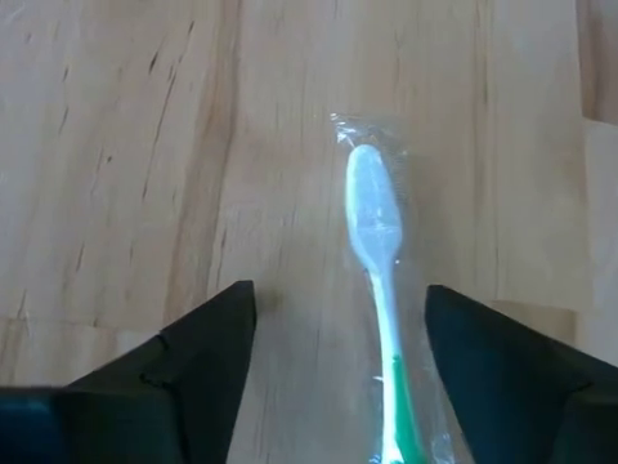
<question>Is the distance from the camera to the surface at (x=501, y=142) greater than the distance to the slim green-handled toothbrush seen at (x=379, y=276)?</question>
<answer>yes</answer>
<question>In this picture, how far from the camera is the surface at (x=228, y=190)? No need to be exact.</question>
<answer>11 centimetres</answer>
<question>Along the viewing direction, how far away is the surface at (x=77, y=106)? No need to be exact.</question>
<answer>10 centimetres</answer>
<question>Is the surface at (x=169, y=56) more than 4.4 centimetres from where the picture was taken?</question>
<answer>yes</answer>
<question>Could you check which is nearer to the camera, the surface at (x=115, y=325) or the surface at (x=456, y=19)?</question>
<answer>the surface at (x=115, y=325)</answer>
